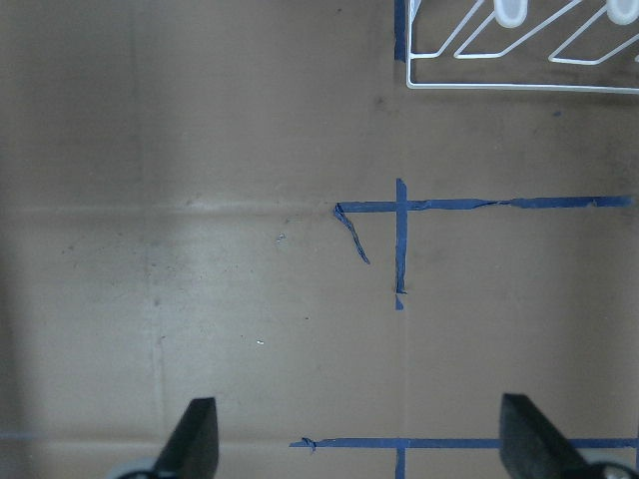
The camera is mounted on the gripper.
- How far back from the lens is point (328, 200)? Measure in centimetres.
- 45 centimetres
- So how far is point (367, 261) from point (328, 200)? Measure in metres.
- 0.07 metres
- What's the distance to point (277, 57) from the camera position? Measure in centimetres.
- 43 centimetres
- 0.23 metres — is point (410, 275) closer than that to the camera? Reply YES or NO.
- NO
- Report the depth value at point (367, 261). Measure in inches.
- 18 inches
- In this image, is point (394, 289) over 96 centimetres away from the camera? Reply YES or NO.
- NO
